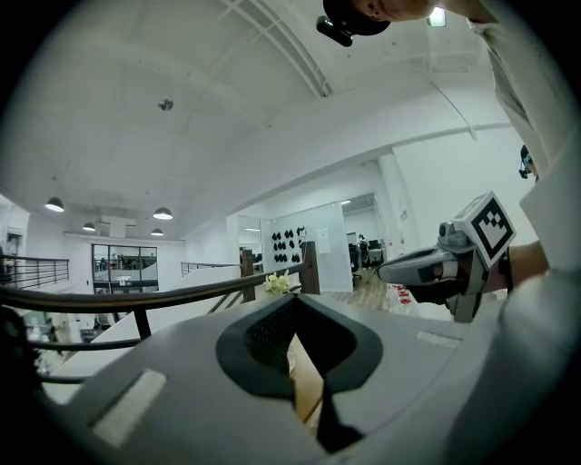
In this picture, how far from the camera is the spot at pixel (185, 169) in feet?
9.3

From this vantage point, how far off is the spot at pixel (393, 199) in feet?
6.9

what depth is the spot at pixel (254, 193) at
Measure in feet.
7.4

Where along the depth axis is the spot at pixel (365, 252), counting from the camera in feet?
15.5

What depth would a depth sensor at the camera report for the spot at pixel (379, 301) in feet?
7.1

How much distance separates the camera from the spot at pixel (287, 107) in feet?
6.4

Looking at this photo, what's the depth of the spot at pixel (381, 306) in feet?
6.5

